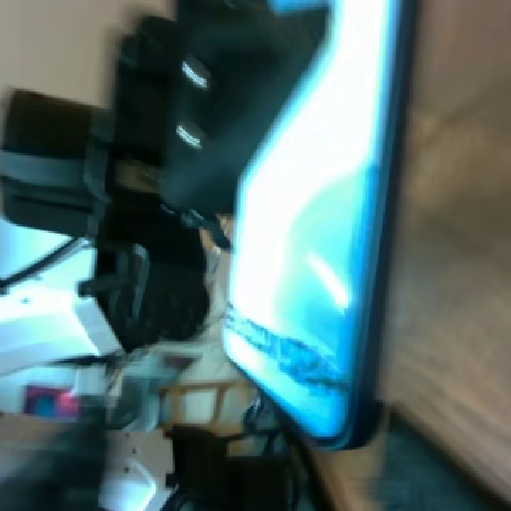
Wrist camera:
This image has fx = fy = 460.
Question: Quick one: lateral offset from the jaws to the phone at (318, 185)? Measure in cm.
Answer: About 1.4 cm to the right.

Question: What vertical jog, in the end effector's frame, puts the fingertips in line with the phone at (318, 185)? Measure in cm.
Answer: Move 4.3 cm up.

